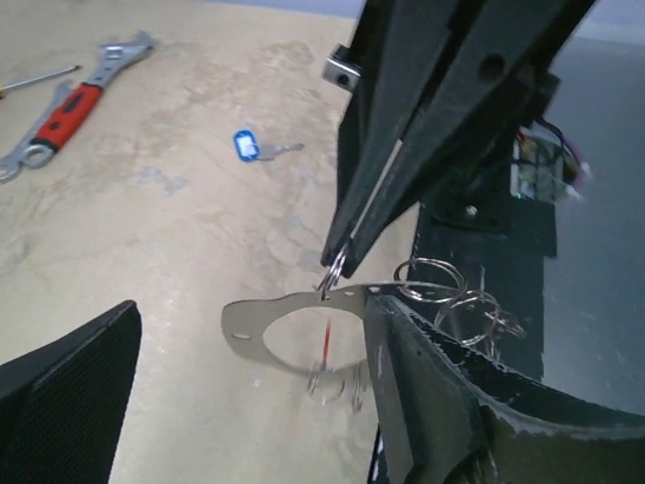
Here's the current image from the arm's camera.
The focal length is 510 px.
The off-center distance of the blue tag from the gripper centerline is 35 mm left.
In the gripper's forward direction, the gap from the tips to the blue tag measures 349 mm.
